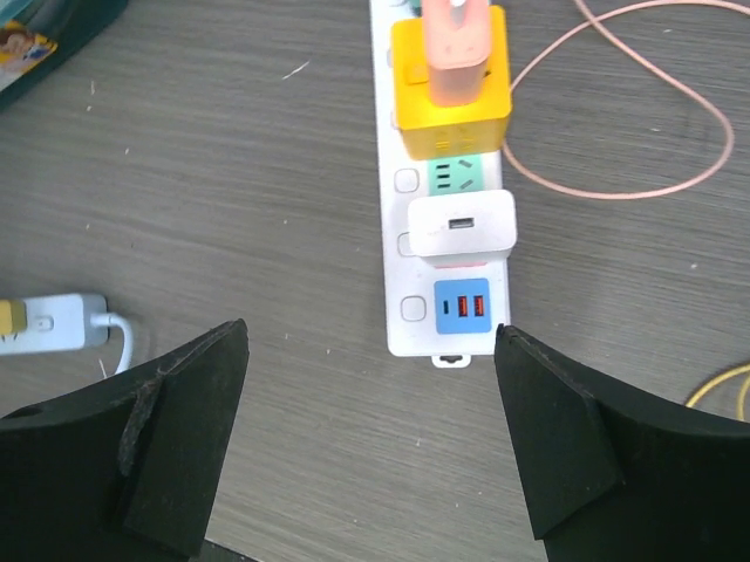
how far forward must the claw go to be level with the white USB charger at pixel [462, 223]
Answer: About 9.1 centimetres
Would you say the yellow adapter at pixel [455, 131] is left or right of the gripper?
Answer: Right
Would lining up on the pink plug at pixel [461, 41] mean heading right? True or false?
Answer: True
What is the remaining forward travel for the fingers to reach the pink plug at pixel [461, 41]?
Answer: About 11.7 centimetres
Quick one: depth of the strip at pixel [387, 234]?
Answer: About 30.0 centimetres
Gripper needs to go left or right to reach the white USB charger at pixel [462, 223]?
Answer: Right
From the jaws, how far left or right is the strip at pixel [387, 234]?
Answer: 0.9 centimetres right
